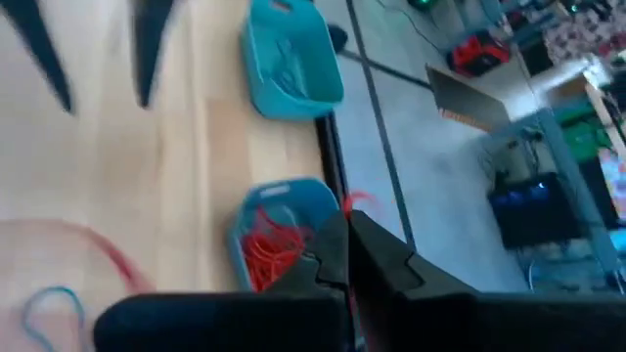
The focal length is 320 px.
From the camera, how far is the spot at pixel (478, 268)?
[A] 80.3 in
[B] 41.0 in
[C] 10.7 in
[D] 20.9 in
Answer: A
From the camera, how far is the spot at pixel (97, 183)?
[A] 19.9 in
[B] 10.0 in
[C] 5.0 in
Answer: B
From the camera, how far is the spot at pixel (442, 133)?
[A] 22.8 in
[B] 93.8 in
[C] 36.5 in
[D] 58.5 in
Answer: B
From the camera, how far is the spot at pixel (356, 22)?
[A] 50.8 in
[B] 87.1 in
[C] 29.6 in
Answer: B
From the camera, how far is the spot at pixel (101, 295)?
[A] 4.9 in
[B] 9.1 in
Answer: B
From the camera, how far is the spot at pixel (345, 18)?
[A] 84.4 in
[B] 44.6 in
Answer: A
